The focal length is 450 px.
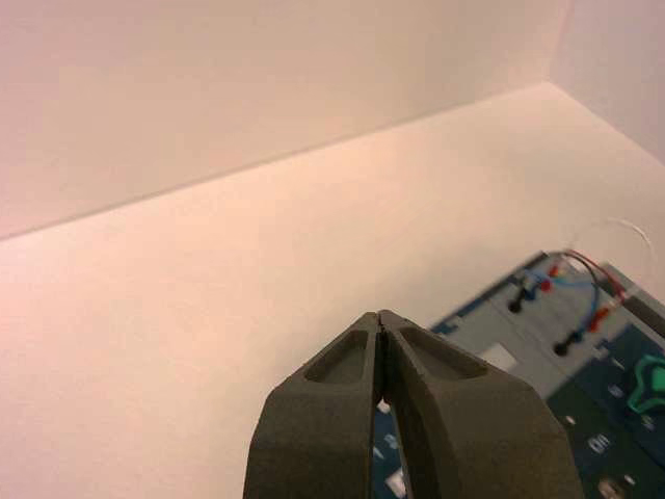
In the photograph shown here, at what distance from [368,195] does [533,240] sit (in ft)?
0.757

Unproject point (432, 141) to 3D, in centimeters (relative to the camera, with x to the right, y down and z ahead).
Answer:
(16.0, -17.1, 71.2)

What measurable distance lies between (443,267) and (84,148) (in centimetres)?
45.0

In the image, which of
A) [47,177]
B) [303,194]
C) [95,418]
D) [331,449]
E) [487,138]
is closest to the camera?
[331,449]

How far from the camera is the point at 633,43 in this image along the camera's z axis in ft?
2.223

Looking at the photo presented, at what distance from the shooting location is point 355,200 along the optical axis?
628 mm

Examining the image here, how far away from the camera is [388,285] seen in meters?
0.542

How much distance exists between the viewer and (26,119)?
48.3cm

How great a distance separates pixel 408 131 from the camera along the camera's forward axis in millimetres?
726

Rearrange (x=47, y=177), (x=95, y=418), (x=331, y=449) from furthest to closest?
(x=47, y=177) → (x=95, y=418) → (x=331, y=449)

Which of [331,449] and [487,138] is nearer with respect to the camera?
[331,449]

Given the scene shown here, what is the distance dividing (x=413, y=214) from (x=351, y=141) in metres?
0.173

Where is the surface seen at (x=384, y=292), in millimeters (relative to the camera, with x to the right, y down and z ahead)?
(63, 52, 537)

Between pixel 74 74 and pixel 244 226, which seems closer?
pixel 74 74

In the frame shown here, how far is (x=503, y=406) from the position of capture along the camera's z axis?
0.245ft

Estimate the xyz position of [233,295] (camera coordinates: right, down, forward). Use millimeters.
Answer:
(-115, 54, 531)

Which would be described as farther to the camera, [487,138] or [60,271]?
[487,138]

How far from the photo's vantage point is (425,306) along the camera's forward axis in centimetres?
52.6

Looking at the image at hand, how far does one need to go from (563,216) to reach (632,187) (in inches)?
5.51

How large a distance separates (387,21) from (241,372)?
47.9 centimetres

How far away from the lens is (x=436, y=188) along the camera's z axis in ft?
2.116

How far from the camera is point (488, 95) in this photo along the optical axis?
78.7 centimetres

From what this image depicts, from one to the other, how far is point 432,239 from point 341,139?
23.0 cm
